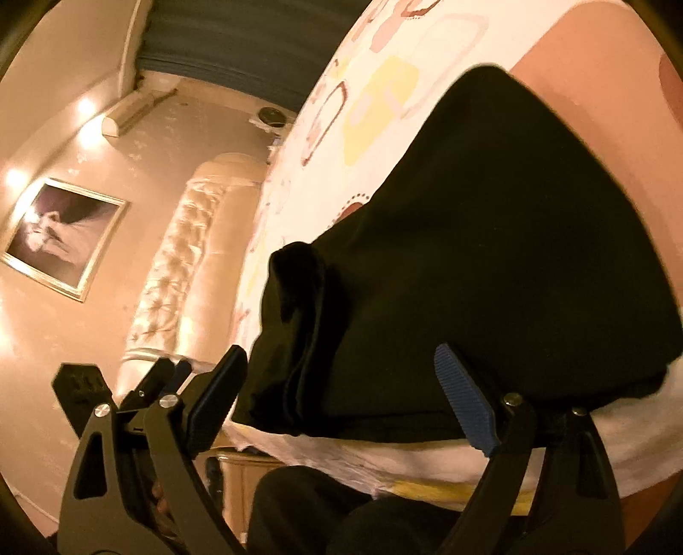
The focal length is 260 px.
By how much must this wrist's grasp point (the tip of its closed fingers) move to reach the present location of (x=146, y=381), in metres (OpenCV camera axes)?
(-0.167, 0.054, 0.034)

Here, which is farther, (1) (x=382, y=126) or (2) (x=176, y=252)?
(2) (x=176, y=252)

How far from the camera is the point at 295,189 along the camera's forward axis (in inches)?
26.15

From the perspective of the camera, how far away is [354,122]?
38.3 centimetres

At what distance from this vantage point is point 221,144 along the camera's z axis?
219.4 cm

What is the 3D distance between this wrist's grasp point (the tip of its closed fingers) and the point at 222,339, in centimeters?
121.3

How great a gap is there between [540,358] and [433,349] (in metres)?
0.051

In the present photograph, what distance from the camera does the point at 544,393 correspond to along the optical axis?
0.216 feet

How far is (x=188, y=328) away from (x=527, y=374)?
1.337 metres

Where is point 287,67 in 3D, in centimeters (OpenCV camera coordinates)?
(-59.0, -224.3, 212.4)

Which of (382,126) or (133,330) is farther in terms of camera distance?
(133,330)

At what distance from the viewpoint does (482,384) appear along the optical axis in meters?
0.071

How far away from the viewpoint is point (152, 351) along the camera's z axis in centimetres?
99.3

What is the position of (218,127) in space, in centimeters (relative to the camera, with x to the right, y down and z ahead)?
(-134.8, -162.9, 230.7)

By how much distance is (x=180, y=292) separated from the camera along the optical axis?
1206 millimetres

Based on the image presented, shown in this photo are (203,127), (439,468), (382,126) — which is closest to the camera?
(439,468)

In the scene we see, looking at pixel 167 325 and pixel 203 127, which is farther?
pixel 203 127

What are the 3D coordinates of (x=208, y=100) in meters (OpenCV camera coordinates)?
(-1.683, -2.204, 2.434)

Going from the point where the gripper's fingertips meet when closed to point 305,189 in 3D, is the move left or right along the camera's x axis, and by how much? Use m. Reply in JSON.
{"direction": "left", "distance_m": 0.079}

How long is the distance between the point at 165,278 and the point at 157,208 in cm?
79.2

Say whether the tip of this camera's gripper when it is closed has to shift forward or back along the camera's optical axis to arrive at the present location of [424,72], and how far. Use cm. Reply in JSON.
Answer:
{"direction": "forward", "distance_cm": 8.5}

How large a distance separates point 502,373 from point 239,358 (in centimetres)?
10.2

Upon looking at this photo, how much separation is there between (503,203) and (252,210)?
5.515 ft

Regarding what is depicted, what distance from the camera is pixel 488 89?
9.0 centimetres

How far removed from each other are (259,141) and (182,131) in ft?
2.885

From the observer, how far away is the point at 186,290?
4.010ft

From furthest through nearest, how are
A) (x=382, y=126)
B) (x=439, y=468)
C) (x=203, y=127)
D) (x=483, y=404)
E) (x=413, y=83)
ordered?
(x=203, y=127)
(x=382, y=126)
(x=413, y=83)
(x=439, y=468)
(x=483, y=404)
